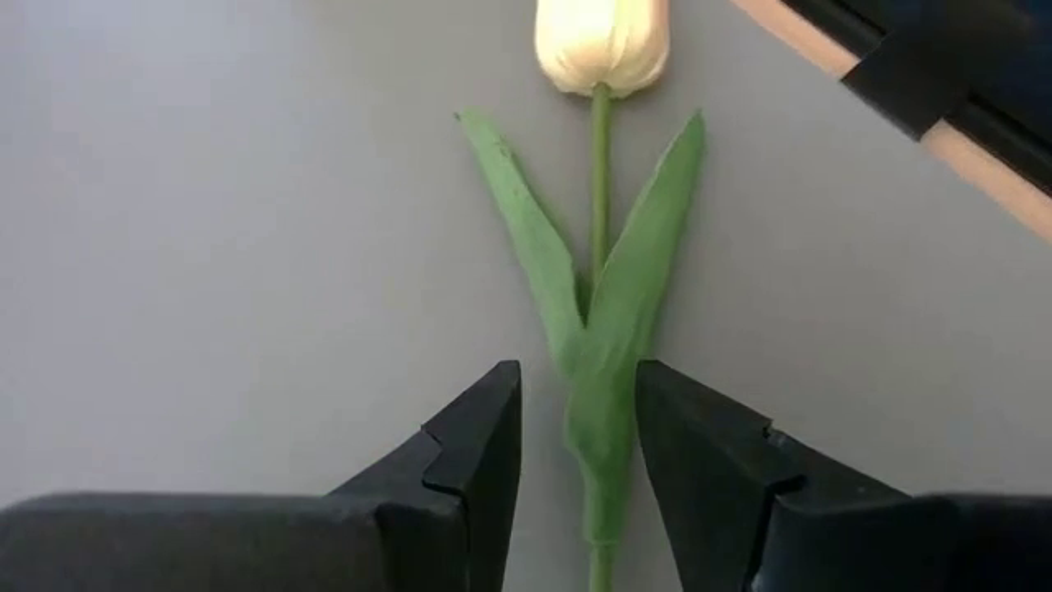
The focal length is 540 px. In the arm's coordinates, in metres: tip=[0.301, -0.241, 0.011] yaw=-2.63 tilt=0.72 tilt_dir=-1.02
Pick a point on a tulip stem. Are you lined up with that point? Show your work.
Tulip stem: at (600, 92)
Going straight down, the gripper lands at: (578, 398)
Error right in the picture ≈ 0.008 m
Error up in the picture ≈ 0.077 m
Picture right, in the arm's axes = (cos(yaw), sin(yaw)) = (cos(-2.63), sin(-2.63)) = (-0.872, -0.490)
Picture up, in the arm's axes = (-sin(yaw), cos(yaw)) = (0.490, -0.872)
Move = error right * picture right + error up * picture up = 0.008 * (-0.872, -0.490) + 0.077 * (0.490, -0.872) = (0.031, -0.071) m
Target = tip + move = (0.301, -0.241) + (0.031, -0.071) = (0.332, -0.312) m
Length of the move = sqrt(0.031^2 + (-0.071)^2) = 0.077 m
Lined up (within 0.02 m)? 0.077 >= 0.02, so no
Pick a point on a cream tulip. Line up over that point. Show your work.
Cream tulip: at (600, 40)
Going straight down, the gripper lands at: (578, 398)
Error right in the picture ≈ 0.008 m
Error up in the picture ≈ 0.083 m
Picture right, in the arm's axes = (cos(yaw), sin(yaw)) = (cos(-2.63), sin(-2.63)) = (-0.872, -0.490)
Picture up, in the arm's axes = (-sin(yaw), cos(yaw)) = (0.490, -0.872)
Move = error right * picture right + error up * picture up = 0.008 * (-0.872, -0.490) + 0.083 * (0.490, -0.872) = (0.034, -0.076) m
Target = tip + move = (0.301, -0.241) + (0.034, -0.076) = (0.335, -0.317) m
Length of the move = sqrt(0.034^2 + (-0.076)^2) = 0.083 m
Lined up before moving (within 0.02 m)? 0.083 >= 0.02, so no
